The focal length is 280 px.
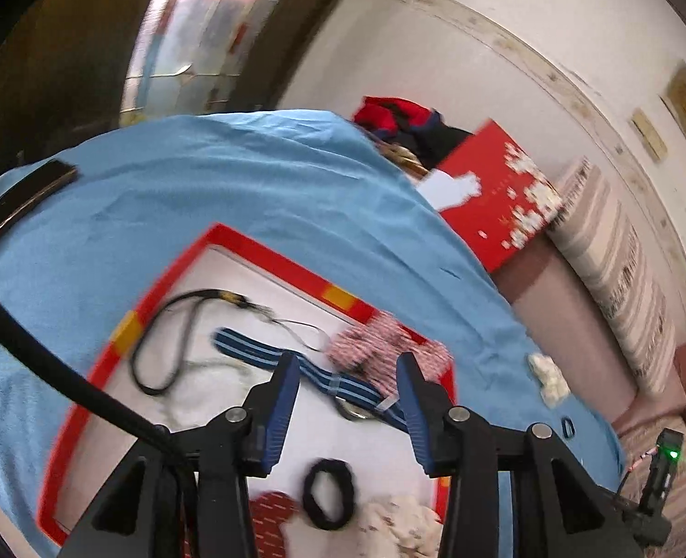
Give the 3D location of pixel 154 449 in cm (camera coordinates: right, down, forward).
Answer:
(-5.2, 4.6, 5.4)

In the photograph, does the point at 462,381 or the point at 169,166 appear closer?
the point at 169,166

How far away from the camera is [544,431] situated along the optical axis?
5.8 centimetres

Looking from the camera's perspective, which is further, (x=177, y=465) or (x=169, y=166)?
(x=169, y=166)

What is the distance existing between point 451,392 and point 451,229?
14.13 inches

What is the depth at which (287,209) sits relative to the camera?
1.032 ft

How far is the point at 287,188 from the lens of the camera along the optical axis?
0.347m

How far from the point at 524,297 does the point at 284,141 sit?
57.8cm

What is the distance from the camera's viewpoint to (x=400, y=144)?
59.3 cm

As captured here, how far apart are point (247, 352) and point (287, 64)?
94.2 cm

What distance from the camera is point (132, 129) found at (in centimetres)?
25.8

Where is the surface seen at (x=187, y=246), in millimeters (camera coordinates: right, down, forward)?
(-132, -28, 214)

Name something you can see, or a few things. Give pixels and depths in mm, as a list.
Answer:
- red tray (267, 254): 228 mm

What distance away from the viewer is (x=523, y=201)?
462mm

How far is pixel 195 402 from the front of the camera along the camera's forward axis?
0.146m

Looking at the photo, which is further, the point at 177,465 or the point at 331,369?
the point at 331,369

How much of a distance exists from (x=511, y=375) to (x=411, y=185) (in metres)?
0.393

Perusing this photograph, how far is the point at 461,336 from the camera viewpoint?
1.154 feet
